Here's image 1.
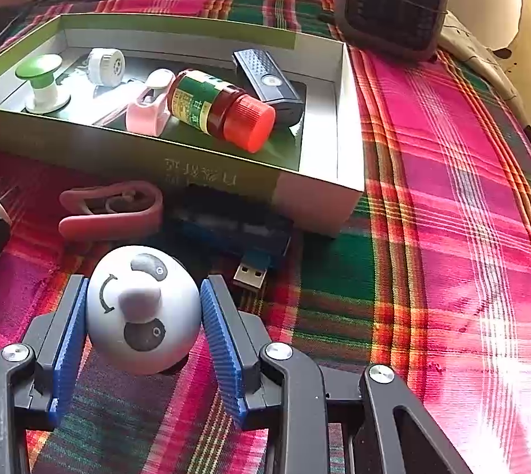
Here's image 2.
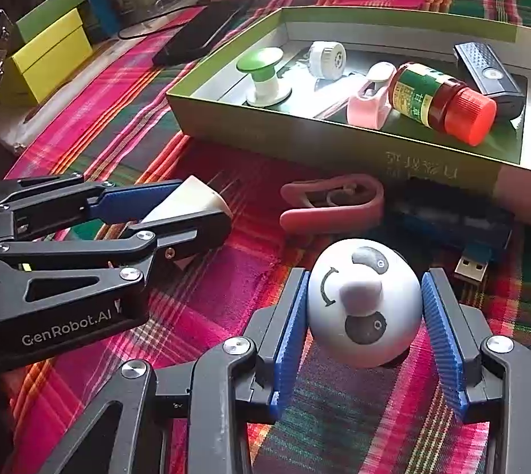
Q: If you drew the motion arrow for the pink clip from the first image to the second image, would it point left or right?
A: Right
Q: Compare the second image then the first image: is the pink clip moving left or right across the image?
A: Left
